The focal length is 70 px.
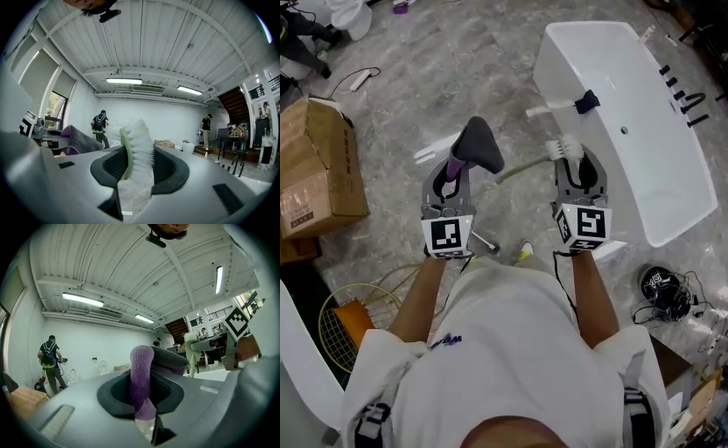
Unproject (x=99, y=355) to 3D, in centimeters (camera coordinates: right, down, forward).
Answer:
(-156.3, 77.0, 230.4)

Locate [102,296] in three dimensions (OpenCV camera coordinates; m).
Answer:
(-1.090, -1.159, 1.639)

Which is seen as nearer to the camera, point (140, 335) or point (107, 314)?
point (107, 314)

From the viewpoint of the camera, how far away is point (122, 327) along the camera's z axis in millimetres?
3228

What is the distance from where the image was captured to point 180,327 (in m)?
3.89

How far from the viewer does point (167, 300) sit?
85.73 inches

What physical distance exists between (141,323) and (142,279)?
8.331ft

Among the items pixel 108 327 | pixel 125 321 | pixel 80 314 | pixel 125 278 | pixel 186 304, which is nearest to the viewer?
pixel 125 278

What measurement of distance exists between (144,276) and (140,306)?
3.495 ft

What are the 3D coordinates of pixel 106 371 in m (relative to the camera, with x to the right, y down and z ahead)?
(-1.189, 1.312, 2.033)

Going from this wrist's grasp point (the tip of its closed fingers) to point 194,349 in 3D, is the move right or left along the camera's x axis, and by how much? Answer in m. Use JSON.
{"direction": "right", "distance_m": 0.155}

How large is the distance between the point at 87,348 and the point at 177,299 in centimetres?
382.0

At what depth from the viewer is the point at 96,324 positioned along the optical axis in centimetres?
239.0

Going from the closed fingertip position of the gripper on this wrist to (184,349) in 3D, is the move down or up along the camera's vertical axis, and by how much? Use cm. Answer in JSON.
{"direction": "down", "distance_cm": 59.8}

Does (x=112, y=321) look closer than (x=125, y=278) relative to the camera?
No

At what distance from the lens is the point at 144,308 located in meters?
2.43

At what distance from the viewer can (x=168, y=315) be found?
129.45 inches

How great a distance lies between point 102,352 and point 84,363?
0.81m

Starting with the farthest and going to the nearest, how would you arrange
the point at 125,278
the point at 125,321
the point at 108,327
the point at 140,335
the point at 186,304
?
the point at 140,335 > the point at 125,321 > the point at 108,327 > the point at 186,304 > the point at 125,278

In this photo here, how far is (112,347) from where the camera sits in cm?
272.4

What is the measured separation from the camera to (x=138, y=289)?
1646 millimetres

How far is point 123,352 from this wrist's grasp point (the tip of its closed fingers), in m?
3.12

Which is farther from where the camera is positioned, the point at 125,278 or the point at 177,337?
the point at 177,337

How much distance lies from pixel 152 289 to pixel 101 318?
6.642 ft

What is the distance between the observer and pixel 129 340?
344.1 centimetres

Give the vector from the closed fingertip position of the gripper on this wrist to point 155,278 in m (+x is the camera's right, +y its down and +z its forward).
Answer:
(0.398, -1.506, 1.219)

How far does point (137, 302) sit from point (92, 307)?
1.53 metres
